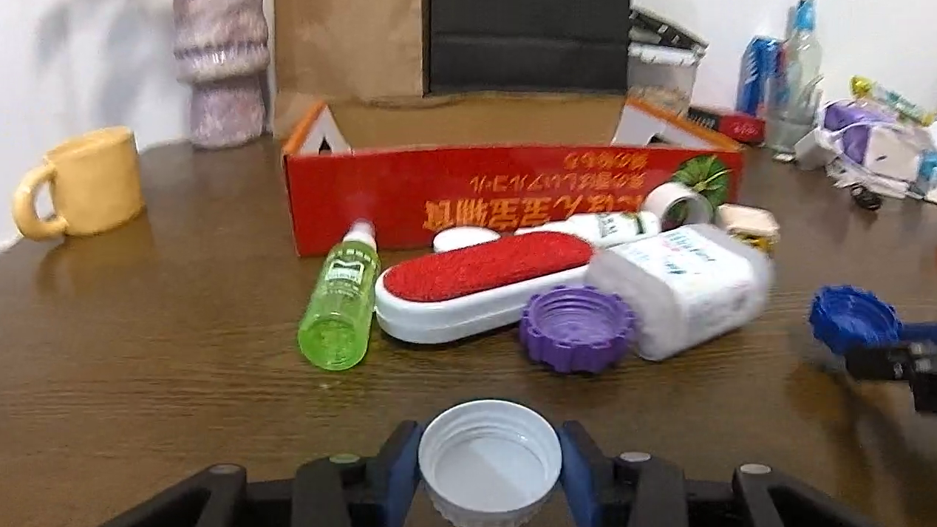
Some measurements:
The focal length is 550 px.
Input: After a horizontal flip of the picture, which one should I tell a viewer is the leftmost, the purple lid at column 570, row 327 or the green bottle at column 337, row 324?
Output: the purple lid
Input: On the horizontal interval spanning the centers of the green bottle at column 337, row 324 and the yellow mug, which end, left or right, is the green bottle at column 337, row 324 at?
Output: right
Input: Rotate the picture so its right edge becomes the top. Is the purple lid now above or below the yellow mug?
Output: above
Input: If rows were numbered upward starting from the bottom edge, which of the green bottle at column 337, row 324 or the yellow mug would be in a lower-numbered row?
Output: the green bottle
